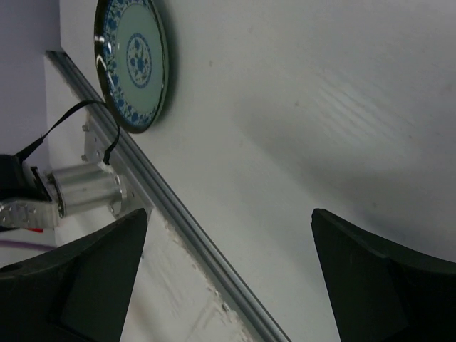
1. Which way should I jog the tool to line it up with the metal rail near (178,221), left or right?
Left.
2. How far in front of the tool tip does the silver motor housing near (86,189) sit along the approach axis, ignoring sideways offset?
14 centimeters.
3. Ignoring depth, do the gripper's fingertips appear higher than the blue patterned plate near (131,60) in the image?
No.
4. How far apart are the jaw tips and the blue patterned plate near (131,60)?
23 centimeters.
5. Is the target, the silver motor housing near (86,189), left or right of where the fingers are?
Left.
